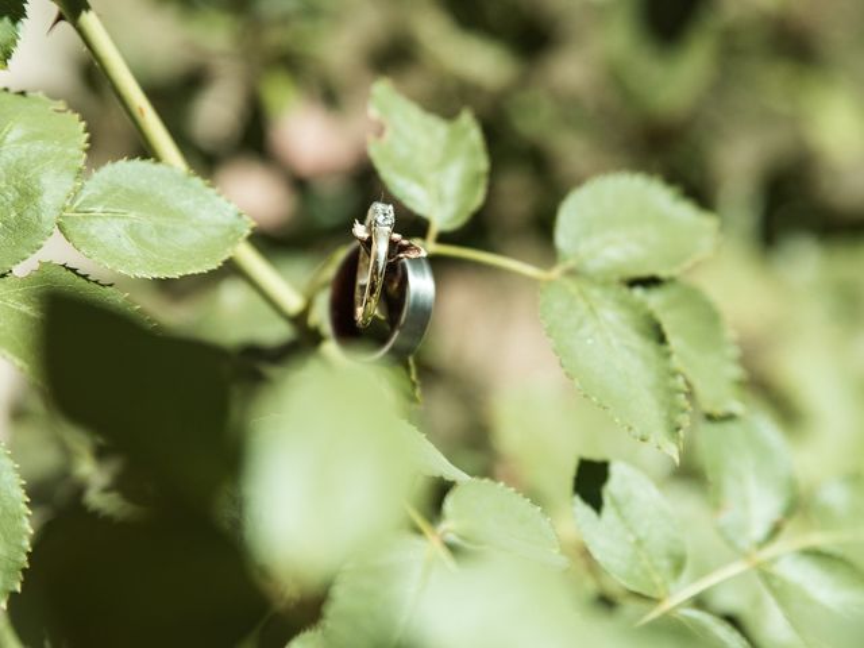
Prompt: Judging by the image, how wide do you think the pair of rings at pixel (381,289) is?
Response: 2.1 centimetres

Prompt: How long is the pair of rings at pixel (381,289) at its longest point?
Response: 3.1 centimetres

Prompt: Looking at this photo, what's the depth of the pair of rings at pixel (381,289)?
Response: 25.7 centimetres

